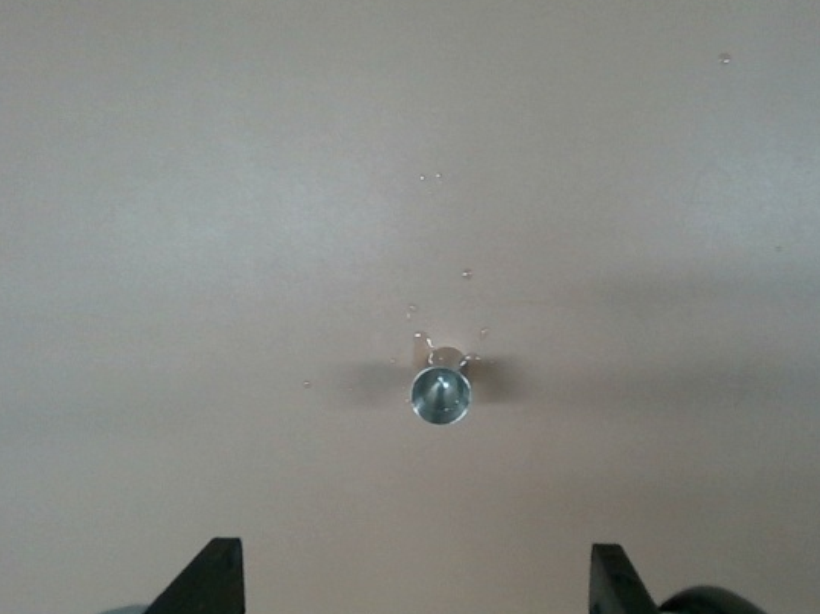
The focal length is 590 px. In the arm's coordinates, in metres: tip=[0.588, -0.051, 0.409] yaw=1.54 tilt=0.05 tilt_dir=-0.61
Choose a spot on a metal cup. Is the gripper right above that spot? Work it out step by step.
Metal cup: at (442, 393)
Spot straight below the gripper: (456, 357)
Error right in the picture ≈ -0.010 m
Error up in the picture ≈ -0.021 m
Picture right, in the arm's axes = (cos(yaw), sin(yaw)) = (cos(1.54), sin(1.54)) = (0.031, 1.000)
Picture up, in the arm's axes = (-sin(yaw), cos(yaw)) = (-1.000, 0.031)
Move = error right × picture right + error up × picture up = -0.010 × (0.031, 1.000) + (-0.021) × (-1.000, 0.031) = (0.021, -0.011) m
Target = tip + move = (0.588, -0.051) + (0.021, -0.011) = (0.609, -0.062) m
Length of the move = √(0.021² + (-0.011)²) = 0.024 m
Lined up (within 0.02 m)? 0.024 ≥ 0.02, so no
